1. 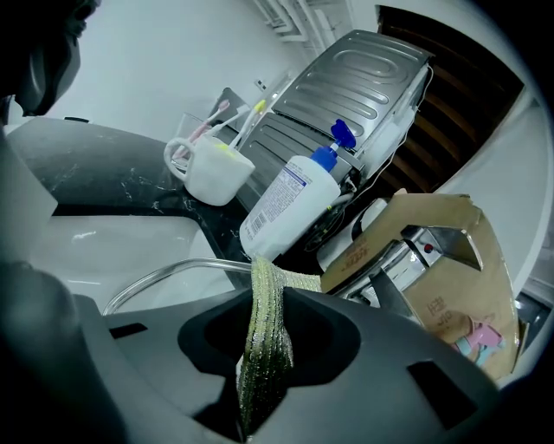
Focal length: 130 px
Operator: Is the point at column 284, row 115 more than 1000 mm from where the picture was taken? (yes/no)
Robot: No.
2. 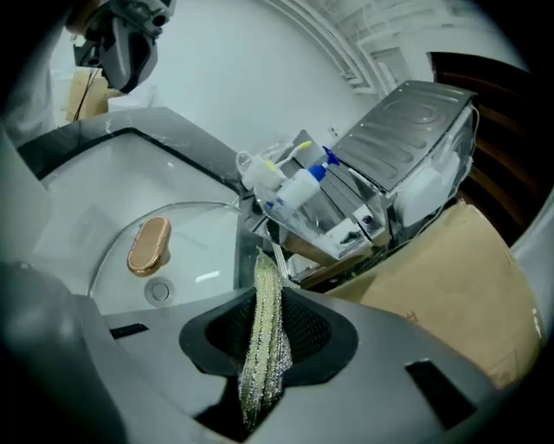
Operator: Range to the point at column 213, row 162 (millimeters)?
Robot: About 305 mm.
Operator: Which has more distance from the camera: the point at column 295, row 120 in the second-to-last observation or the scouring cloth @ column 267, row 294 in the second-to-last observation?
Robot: The point at column 295, row 120 in the second-to-last observation.
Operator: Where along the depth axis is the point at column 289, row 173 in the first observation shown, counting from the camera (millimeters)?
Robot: About 148 mm.
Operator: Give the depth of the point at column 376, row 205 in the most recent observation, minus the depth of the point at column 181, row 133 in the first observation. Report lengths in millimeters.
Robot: -105 mm.
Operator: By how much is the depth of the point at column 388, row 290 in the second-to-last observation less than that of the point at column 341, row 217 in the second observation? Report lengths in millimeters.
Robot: 413 mm.
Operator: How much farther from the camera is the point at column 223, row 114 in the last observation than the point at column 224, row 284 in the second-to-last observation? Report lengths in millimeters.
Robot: 1229 mm.
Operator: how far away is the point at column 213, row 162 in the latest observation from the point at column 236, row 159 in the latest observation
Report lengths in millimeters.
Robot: About 62 mm.
